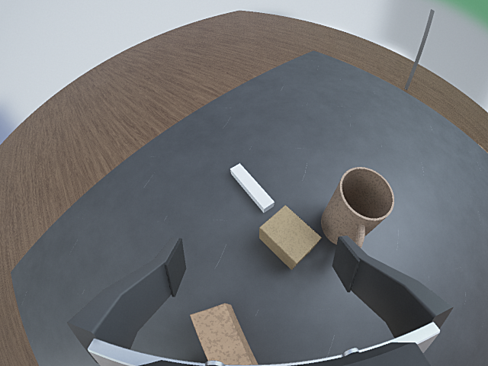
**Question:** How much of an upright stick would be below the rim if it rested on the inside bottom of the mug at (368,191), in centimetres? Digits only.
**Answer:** 8.8

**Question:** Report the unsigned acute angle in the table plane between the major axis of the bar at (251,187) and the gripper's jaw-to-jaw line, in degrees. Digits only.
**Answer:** 55

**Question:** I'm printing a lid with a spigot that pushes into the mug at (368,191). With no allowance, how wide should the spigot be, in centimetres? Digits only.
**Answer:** 7.0

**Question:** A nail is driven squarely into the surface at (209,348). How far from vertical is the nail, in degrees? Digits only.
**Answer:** 0

